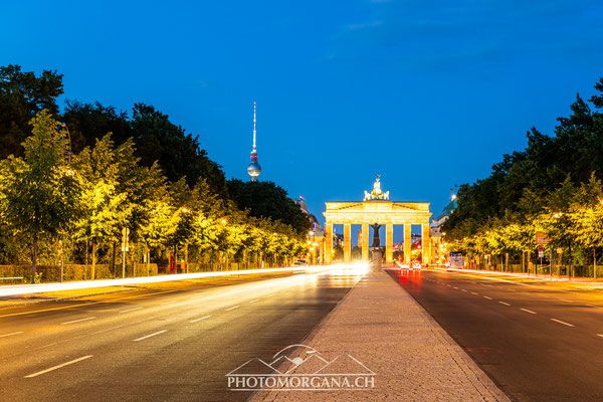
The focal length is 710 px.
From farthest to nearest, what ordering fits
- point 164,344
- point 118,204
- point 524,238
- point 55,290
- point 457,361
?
point 524,238
point 118,204
point 55,290
point 164,344
point 457,361

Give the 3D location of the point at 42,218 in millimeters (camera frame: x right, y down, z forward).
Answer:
(-13768, 936, 37969)

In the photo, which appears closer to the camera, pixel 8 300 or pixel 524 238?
pixel 8 300

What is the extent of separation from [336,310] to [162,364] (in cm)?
1245

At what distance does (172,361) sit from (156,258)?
67981 millimetres

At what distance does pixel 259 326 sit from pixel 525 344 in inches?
290

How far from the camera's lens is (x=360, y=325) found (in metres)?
18.6

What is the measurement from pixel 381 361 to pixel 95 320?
1278cm

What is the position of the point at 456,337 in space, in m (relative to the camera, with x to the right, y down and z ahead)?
(3.68, 3.23, 16.91)

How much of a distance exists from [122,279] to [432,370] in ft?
134

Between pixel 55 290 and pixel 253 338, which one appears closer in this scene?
pixel 253 338

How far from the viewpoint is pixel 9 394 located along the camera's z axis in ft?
31.5

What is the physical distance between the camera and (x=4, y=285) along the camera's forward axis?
122ft

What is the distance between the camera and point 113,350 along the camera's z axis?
1448cm

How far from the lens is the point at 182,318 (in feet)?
74.5

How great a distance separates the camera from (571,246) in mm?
65000

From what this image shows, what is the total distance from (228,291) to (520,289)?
18.6 m

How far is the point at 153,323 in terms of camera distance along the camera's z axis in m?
20.8

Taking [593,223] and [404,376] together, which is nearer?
[404,376]

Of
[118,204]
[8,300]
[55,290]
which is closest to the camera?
[8,300]

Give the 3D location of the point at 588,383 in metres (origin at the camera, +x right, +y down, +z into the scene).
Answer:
(4.24, 2.69, 10.54)

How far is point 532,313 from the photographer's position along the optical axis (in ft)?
82.6

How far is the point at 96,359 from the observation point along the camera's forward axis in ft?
43.0
